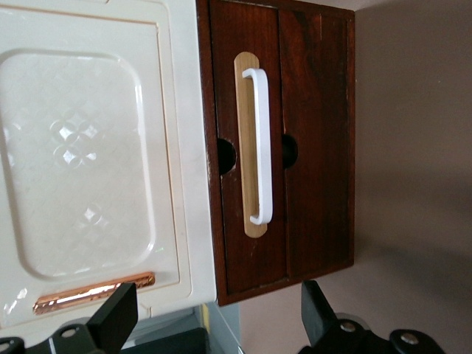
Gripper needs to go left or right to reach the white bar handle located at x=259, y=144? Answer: right
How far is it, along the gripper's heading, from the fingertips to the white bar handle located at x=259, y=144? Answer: about 0.139 m
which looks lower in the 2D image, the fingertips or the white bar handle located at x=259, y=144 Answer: the fingertips
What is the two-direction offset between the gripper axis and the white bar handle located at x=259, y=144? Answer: right by 0.034 m / up by 0.067 m
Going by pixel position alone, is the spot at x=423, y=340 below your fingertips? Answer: yes
